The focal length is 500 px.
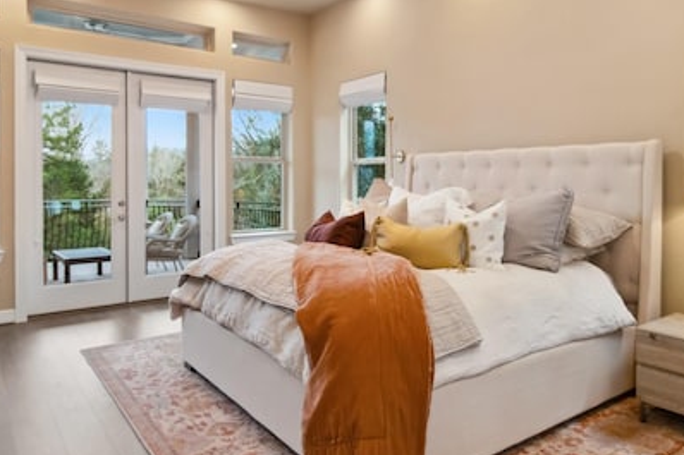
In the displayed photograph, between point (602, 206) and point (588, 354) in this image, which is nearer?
point (588, 354)

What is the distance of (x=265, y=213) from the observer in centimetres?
597

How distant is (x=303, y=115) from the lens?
5.97m

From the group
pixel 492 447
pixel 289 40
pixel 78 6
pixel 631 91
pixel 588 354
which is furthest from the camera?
pixel 289 40

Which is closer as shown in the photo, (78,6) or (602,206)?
(602,206)

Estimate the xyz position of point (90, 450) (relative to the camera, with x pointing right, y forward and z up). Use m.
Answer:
(-1.15, 2.35, -1.01)

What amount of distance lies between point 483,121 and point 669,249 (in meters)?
1.62

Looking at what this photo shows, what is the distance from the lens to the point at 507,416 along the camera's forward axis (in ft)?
7.42

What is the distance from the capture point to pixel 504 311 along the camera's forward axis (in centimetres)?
228

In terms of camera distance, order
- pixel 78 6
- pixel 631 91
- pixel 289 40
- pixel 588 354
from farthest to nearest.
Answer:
1. pixel 289 40
2. pixel 78 6
3. pixel 631 91
4. pixel 588 354

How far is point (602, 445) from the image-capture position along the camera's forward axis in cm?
241

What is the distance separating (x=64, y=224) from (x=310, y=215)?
262 centimetres

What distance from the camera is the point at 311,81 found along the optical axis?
19.6ft

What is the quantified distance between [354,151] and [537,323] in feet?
11.6

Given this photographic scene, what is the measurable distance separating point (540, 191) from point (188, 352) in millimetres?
2491

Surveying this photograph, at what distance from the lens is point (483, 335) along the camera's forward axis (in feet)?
7.04

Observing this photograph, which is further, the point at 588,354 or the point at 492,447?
the point at 588,354

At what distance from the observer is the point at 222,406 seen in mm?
2783

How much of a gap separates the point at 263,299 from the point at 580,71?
262cm

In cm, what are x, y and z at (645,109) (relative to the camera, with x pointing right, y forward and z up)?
(185, 305, 73)

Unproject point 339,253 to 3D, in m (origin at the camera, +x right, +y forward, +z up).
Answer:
(-0.01, 2.66, -0.13)

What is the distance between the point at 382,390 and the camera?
1.78 m

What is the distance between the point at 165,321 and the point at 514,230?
3.06 metres
